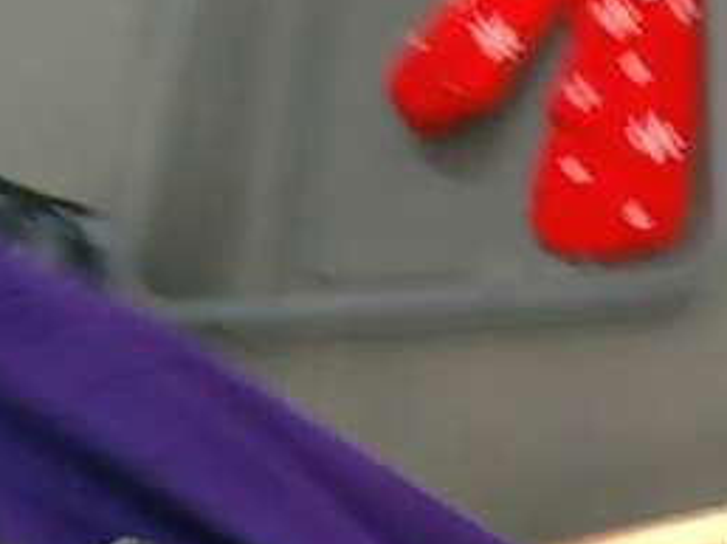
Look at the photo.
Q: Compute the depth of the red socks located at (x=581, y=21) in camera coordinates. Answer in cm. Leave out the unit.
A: 63.0
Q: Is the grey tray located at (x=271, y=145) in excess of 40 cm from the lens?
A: yes
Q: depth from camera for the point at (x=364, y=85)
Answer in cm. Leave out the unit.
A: 67.9
